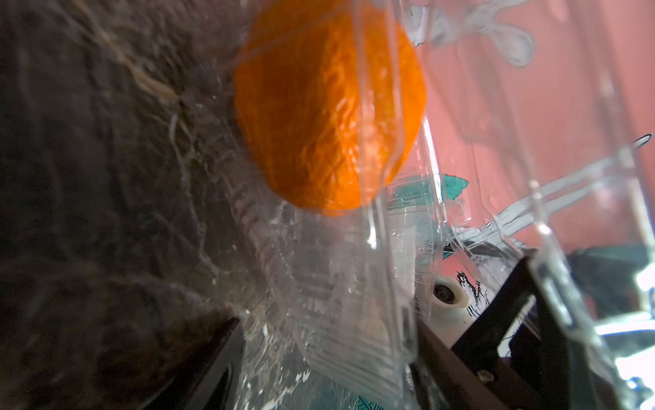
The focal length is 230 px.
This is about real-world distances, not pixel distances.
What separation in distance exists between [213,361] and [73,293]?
0.042 metres

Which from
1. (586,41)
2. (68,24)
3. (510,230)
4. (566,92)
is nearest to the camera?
(68,24)

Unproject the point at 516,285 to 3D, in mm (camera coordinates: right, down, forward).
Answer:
(97, 40, 114)

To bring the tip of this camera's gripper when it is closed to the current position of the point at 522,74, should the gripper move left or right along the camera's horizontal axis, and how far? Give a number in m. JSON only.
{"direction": "right", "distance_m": 0.376}

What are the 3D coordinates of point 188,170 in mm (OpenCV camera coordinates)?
(-40, -8, 70)

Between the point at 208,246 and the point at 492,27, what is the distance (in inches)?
20.97

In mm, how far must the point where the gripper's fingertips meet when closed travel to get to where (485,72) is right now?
540

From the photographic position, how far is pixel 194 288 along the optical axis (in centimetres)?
7.4

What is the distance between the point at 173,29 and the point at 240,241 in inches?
2.69

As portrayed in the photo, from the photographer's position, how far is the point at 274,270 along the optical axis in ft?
0.408

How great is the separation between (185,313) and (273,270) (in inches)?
2.17

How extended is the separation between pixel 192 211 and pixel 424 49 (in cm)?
50.2

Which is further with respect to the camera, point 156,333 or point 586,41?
point 586,41

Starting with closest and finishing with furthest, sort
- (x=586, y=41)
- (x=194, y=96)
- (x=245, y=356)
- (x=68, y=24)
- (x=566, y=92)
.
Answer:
(x=68, y=24) → (x=194, y=96) → (x=245, y=356) → (x=586, y=41) → (x=566, y=92)

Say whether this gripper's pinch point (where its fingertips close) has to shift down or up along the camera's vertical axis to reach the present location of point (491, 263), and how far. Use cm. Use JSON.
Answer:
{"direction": "down", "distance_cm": 16.0}

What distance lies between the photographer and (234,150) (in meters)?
0.089

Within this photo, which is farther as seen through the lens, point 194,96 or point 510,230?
point 510,230

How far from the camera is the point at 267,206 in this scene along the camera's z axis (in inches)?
4.52

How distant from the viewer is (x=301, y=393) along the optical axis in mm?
177

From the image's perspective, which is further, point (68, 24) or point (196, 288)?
point (196, 288)

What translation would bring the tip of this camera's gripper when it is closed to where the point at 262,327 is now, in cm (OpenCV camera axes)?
(-3.0, 1.0, 2.1)

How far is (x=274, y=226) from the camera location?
0.399 ft

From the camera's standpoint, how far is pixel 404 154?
8.4 cm

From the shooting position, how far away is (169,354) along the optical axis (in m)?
0.067

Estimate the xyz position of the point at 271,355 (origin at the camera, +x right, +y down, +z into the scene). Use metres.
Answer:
(-0.028, 0.081, 0.127)

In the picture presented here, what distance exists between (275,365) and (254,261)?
2.67 inches

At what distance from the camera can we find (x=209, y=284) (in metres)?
0.081
